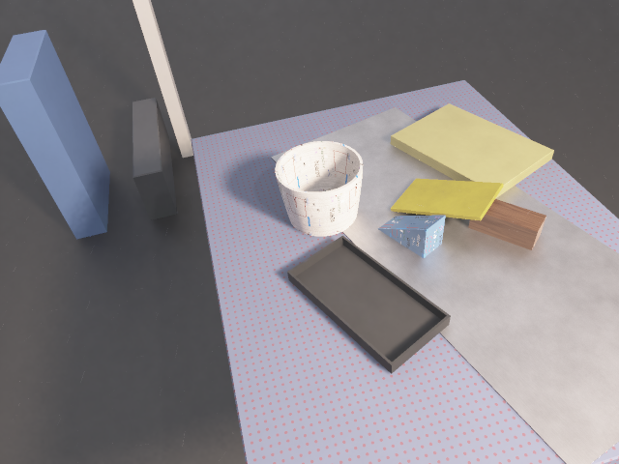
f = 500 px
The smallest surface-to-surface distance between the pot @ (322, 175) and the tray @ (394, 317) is 2.3 centimeters.
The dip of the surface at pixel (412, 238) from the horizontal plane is 90°.
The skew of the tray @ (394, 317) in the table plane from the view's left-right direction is 51°.
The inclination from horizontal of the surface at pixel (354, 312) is 0°.
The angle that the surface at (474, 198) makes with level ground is 17°.
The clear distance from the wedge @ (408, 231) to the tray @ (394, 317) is 6.2 centimeters.
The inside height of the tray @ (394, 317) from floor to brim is 1.6 centimeters.
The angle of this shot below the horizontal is 44°.
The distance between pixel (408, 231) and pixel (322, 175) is 19.5 centimeters.
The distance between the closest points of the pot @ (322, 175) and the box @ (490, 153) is 15.8 centimeters.
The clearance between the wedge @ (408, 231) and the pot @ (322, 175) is 4.1 centimeters.
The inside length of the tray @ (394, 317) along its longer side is 19.9 centimeters.
